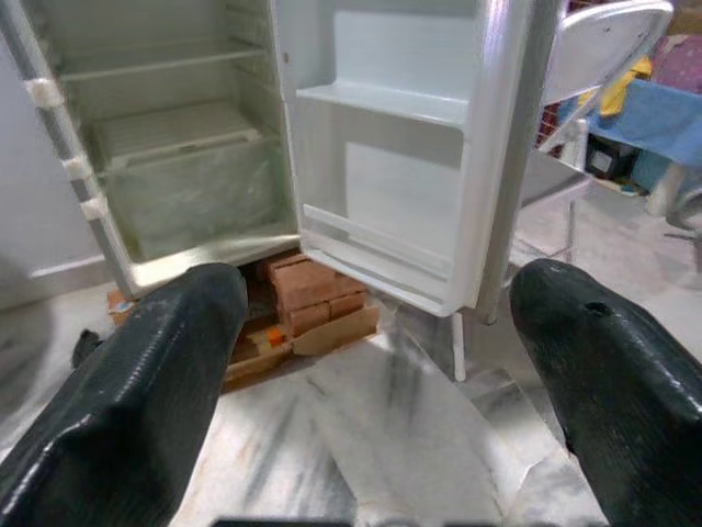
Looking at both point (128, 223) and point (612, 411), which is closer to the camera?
point (612, 411)

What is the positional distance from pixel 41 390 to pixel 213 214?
570mm

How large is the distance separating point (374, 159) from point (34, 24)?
579 mm

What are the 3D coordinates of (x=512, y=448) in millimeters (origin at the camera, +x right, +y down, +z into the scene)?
(329, 377, 901)

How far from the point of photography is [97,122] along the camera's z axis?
3.288 ft

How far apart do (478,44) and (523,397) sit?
765mm

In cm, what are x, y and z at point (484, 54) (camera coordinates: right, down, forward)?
(15.8, -24.8, 52.4)

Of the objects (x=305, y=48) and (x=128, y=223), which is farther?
(x=128, y=223)

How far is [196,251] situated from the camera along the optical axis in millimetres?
1018

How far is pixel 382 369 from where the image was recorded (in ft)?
3.47

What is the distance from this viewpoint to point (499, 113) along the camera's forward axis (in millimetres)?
578

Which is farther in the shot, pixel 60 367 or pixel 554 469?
pixel 60 367

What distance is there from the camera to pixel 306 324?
1055 millimetres

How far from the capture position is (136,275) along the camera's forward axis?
3.113 feet

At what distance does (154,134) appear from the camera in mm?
938

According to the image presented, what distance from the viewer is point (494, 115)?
0.58 m

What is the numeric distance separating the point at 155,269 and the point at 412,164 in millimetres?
607

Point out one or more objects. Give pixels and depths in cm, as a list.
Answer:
- fridge (176,142): 90.5 cm
